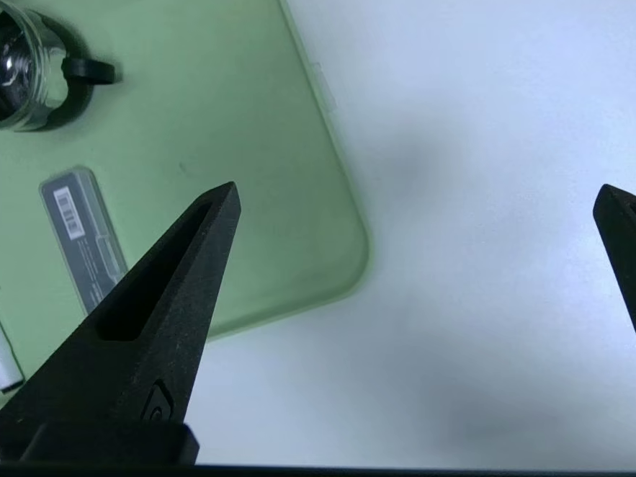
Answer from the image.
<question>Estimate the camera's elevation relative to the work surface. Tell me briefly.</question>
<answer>The camera is at 28.3 centimeters.</answer>
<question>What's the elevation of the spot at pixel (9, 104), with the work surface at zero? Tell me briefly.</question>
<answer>It's 2.6 centimeters up.</answer>
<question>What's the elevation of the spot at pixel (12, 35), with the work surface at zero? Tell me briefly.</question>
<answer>It's 2.5 centimeters up.</answer>
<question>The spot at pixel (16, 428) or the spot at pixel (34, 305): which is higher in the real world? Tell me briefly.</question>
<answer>The spot at pixel (16, 428) is higher.</answer>
